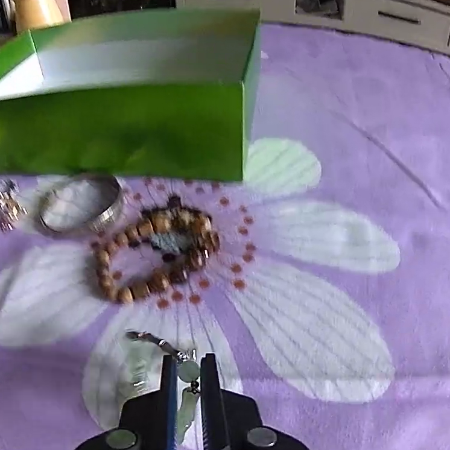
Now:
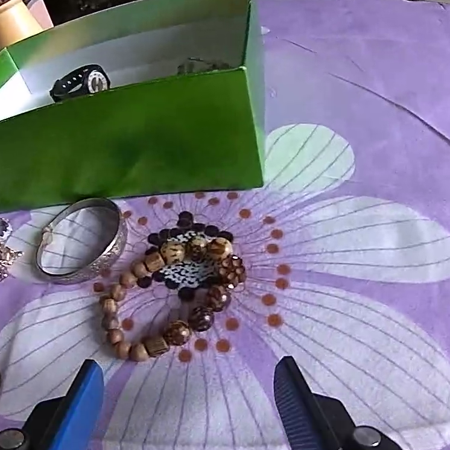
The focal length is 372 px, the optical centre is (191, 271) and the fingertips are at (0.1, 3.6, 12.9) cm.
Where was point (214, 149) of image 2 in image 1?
[205, 148]
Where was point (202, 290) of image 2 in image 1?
[182, 255]
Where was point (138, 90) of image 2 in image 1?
[146, 90]
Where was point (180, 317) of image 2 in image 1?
[162, 272]
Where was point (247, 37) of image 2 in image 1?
[248, 59]
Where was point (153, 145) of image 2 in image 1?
[153, 137]
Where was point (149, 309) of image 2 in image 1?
[136, 264]
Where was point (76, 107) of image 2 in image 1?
[89, 96]
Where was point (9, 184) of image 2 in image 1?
[19, 152]
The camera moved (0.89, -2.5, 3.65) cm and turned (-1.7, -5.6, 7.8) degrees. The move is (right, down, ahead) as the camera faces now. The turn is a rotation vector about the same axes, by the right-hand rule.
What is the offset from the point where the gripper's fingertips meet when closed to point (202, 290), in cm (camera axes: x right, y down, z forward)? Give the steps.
Same point in image 1: (182, 255)
Lens distortion: small
Corrected for the turn = (182, 255) rotated by (1.7, 5.6, -7.8) degrees = (215, 243)
Parallax in y = 243 - 290 = -47 px
Pixels from centre = 243 - 271 = -28 px
Depth = (focal length * move down - pixels from centre * move ahead) / parallax = (372 * (-2.5) - (-28) * 3.65) / (-47) = (-930 - (-102.2)) / (-47) = -827.8 / (-47) = 17.6 cm
Right of the camera = (x - centre x) * depth / focal length = (202 - 191) * 17.6 / 372 = 0.5 cm
Down from the camera = (y - centre y) * depth / focal length = (290 - 271) * 17.6 / 372 = 0.9 cm
From the fingertips = (right, down, depth) - fingertips = (0.5, 0.9, 17.6) - (0.1, 3.6, 12.9) = (0.4, -2.7, 4.7) cm
Between the fingers? no
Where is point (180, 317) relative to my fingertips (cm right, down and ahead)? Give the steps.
Same point in image 1: (162, 272)
Lens distortion: small
Corrected for the turn = (162, 272) rotated by (1.7, 5.6, -7.8) degrees = (198, 262)
Parallax in y = 262 - 317 = -55 px
Pixels from centre = 262 - 271 = -9 px
Depth = (focal length * move down - pixels from centre * move ahead) / parallax = (372 * (-2.5) - (-9) * 3.65) / (-55) = (-930 - (-32.85)) / (-55) = -897.15 / (-55) = 16.3 cm
Right of the camera = (x - centre x) * depth / focal length = (180 - 191) * 16.3 / 372 = -0.5 cm
Down from the camera = (y - centre y) * depth / focal length = (317 - 271) * 16.3 / 372 = 2.0 cm
From the fingertips = (right, down, depth) - fingertips = (-0.5, 2.0, 16.3) - (0.1, 3.6, 12.9) = (-0.6, -1.6, 3.4) cm
Between the fingers? no
